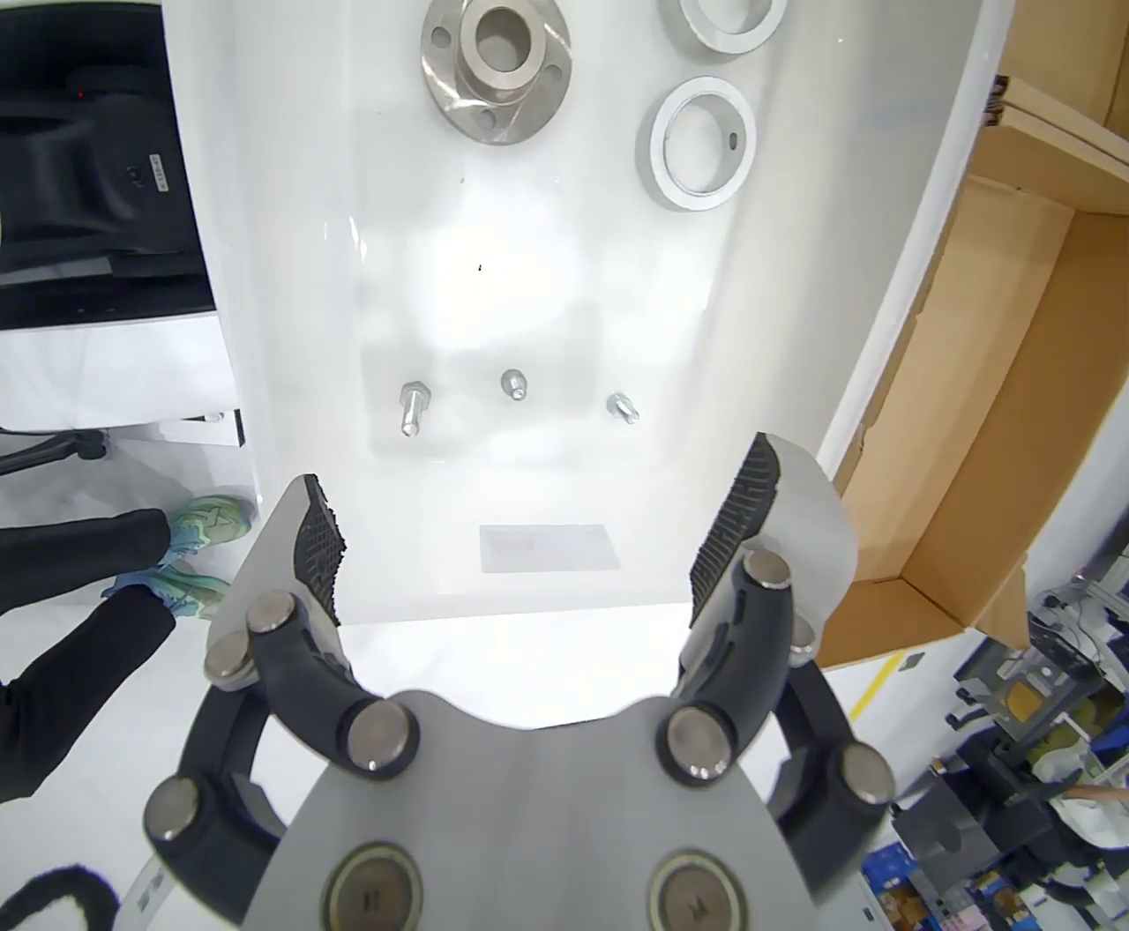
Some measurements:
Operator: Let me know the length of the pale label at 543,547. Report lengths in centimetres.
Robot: 6.1
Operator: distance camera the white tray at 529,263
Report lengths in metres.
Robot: 0.192
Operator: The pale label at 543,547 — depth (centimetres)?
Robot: 18.8
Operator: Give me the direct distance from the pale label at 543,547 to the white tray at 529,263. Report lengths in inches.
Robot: 5.1
